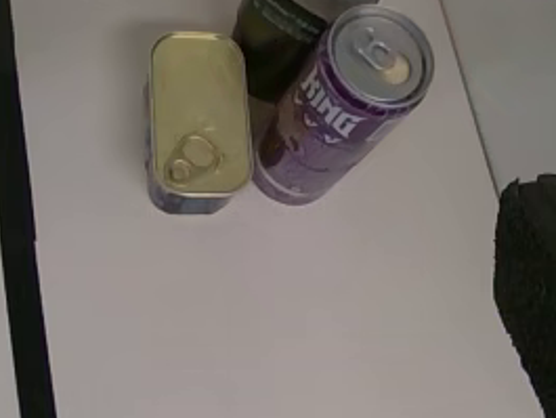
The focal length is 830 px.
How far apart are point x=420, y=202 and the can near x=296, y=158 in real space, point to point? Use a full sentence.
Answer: The distance separating point x=420, y=202 and the can near x=296, y=158 is roughly 0.123 m.
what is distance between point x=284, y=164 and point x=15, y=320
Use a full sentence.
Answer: Point x=284, y=164 and point x=15, y=320 sit about 0.170 m from each other.
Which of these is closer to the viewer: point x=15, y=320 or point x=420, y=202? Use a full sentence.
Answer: Of point x=15, y=320 and point x=420, y=202, nearest the camera position is point x=15, y=320.
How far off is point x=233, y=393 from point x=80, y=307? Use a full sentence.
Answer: Point x=80, y=307 and point x=233, y=393 are 0.098 m apart.
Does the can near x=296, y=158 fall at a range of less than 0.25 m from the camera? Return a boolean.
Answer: false
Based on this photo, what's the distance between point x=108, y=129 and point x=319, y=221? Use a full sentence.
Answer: Point x=108, y=129 and point x=319, y=221 are 0.143 m apart.
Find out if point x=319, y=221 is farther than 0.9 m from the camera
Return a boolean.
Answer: false
